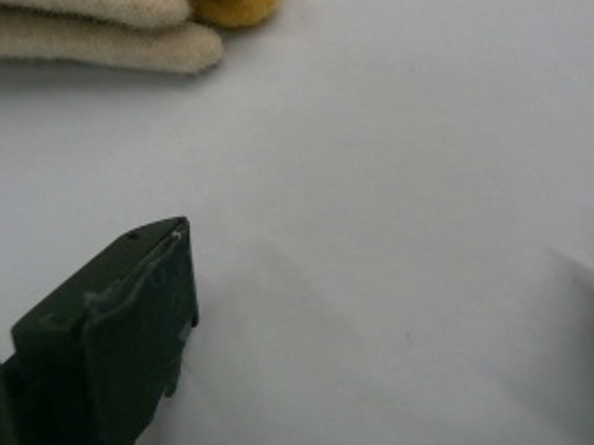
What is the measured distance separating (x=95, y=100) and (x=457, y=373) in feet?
0.375

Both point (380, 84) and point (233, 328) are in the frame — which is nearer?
point (233, 328)

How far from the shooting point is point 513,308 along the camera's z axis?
3.93 inches

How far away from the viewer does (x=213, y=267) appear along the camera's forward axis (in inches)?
4.44

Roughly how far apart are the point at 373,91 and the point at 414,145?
20 millimetres

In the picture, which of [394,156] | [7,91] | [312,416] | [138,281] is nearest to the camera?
[138,281]

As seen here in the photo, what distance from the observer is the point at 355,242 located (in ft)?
0.364

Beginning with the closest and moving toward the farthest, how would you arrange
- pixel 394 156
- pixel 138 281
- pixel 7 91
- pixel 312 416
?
pixel 138 281, pixel 312 416, pixel 394 156, pixel 7 91

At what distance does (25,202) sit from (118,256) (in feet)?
0.205

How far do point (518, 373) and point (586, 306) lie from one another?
2.2cm

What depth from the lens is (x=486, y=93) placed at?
12.5cm

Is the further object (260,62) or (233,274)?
(260,62)

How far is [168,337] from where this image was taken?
0.267ft

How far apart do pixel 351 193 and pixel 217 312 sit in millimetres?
40

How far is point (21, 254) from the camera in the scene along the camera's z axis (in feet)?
0.394

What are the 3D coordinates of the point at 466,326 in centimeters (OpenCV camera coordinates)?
(3.6, 2.2, 10.0)

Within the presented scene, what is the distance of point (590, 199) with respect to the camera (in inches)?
4.26

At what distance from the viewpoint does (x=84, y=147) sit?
0.432ft

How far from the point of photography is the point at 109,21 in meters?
0.131

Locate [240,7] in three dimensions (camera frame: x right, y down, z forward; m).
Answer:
(-0.015, -0.058, 0.135)

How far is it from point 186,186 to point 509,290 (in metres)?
0.079

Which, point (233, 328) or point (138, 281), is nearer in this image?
point (138, 281)

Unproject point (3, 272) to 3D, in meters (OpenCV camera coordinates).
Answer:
(-0.065, 0.011, 0.118)
